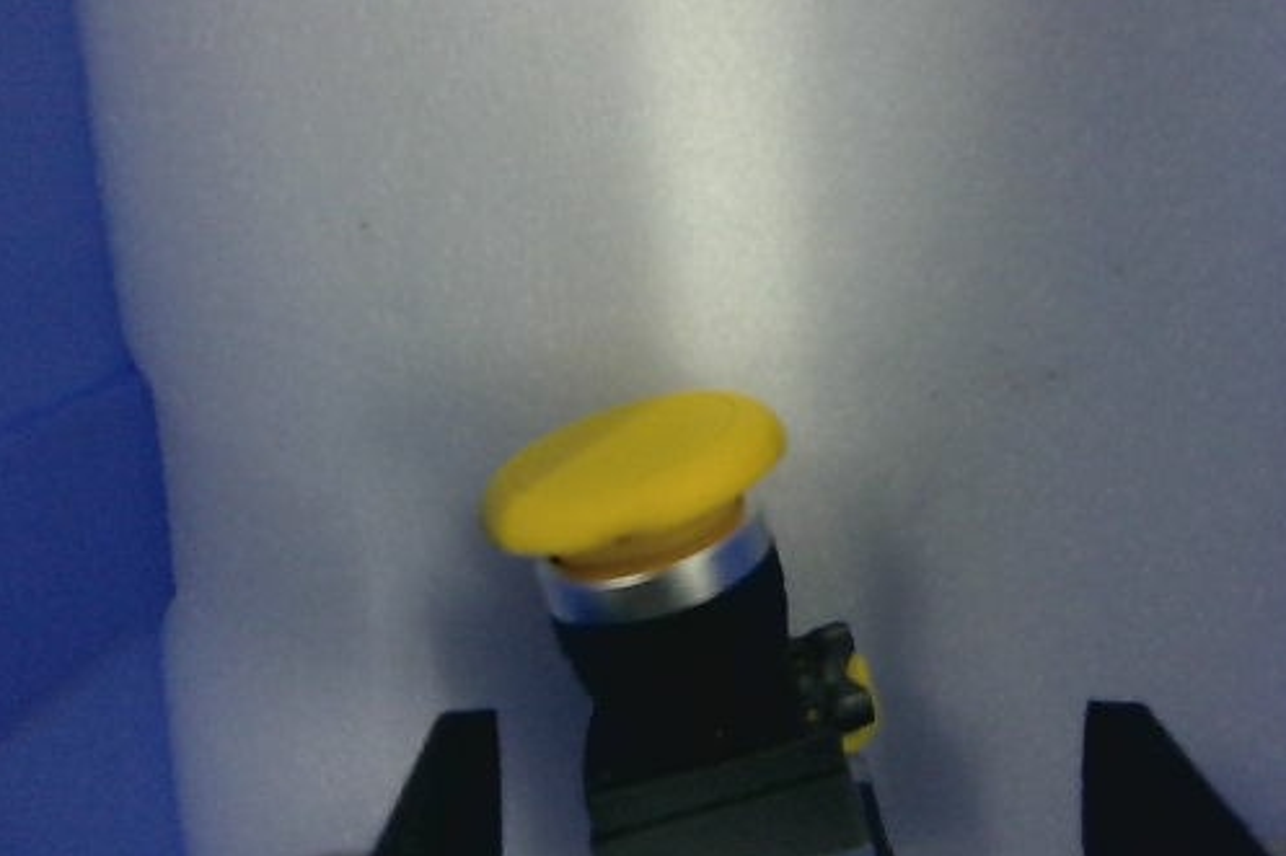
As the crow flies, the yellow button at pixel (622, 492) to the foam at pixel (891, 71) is 0.068 m.
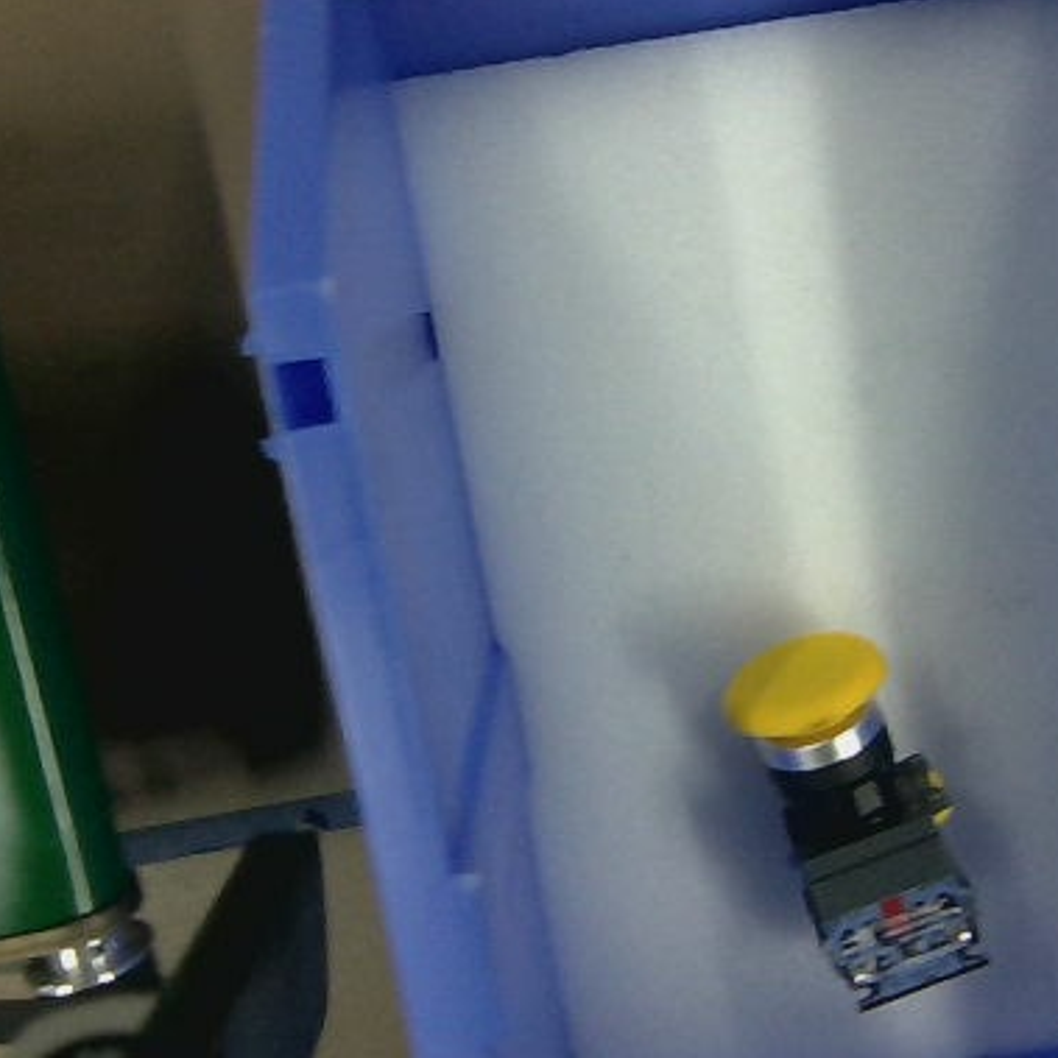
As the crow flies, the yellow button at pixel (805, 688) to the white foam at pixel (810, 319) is 0.084 m.
